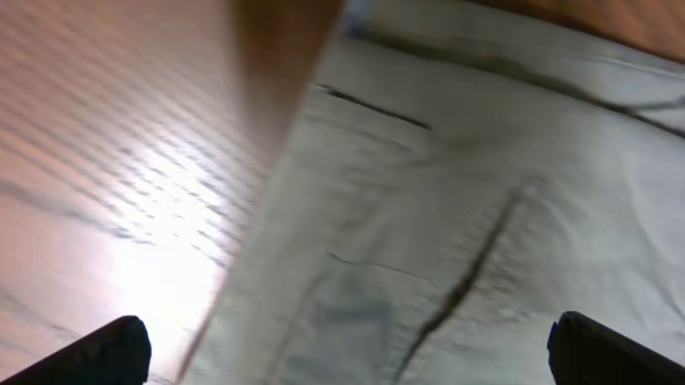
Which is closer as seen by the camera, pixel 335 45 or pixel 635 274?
pixel 335 45

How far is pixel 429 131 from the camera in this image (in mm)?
198

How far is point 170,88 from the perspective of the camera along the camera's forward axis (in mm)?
173

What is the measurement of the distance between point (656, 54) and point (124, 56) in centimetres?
24.0

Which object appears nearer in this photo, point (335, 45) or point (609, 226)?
point (335, 45)

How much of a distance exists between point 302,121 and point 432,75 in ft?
0.200

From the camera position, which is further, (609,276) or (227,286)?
(609,276)

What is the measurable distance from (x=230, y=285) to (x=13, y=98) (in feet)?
0.387

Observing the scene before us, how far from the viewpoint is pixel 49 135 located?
0.172 metres

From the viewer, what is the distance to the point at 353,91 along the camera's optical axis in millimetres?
186

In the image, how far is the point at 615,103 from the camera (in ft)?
0.681

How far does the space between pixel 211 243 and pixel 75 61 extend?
0.092 m

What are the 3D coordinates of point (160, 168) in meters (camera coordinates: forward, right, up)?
(0.184, -0.078, 0.010)

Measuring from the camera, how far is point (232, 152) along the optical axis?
0.187 m

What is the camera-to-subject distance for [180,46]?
0.168 metres

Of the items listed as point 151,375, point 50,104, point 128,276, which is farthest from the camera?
point 151,375

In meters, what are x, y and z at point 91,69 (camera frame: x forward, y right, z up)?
(0.166, -0.097, 0.048)

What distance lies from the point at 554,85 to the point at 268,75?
5.24 inches

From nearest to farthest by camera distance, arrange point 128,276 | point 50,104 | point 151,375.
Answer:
point 50,104 → point 128,276 → point 151,375

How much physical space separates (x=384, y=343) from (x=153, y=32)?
0.623 ft

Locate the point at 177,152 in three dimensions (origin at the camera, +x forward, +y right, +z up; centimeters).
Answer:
(18.3, -7.0, 1.7)

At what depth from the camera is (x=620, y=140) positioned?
216mm

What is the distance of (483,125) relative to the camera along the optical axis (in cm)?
20.1
